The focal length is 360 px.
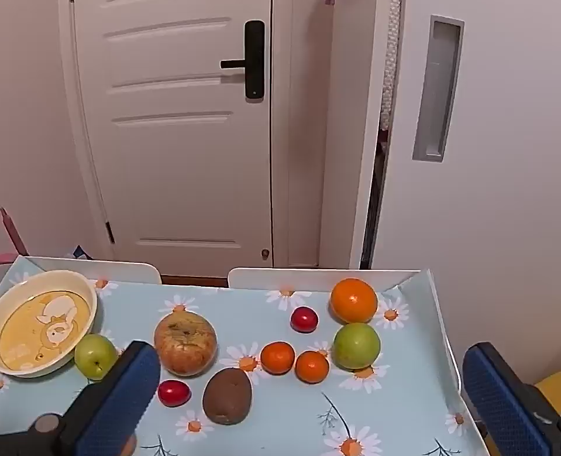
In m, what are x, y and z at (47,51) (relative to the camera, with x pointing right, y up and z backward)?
(-0.862, 0.646, -0.987)

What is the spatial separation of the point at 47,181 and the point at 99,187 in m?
0.298

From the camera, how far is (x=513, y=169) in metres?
0.455

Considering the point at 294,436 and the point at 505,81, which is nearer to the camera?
the point at 294,436

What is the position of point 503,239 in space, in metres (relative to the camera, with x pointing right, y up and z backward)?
(0.377, -0.017, -0.524)

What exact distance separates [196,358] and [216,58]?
3.464 ft

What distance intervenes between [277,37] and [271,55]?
2.55 inches

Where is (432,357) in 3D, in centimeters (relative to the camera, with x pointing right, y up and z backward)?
(17.7, -15.2, -37.6)

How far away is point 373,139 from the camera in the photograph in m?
0.449

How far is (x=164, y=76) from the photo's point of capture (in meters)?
1.155

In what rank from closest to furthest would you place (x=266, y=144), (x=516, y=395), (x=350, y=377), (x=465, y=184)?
1. (x=516, y=395)
2. (x=350, y=377)
3. (x=465, y=184)
4. (x=266, y=144)

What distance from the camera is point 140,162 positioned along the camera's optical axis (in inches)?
52.79

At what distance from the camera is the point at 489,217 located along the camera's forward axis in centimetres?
50.3

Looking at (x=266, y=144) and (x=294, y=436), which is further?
(x=266, y=144)

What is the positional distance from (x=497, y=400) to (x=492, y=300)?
25.18 inches

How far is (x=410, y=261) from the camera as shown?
1.821 feet

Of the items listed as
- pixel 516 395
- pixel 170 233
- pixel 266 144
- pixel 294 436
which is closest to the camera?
pixel 516 395

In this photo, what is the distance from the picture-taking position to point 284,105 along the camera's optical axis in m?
1.195

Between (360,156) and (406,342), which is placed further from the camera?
(360,156)

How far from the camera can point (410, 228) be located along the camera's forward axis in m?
0.520

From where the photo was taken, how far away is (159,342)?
0.352m

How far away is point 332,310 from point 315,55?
0.930 m

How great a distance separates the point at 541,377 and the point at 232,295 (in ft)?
3.061
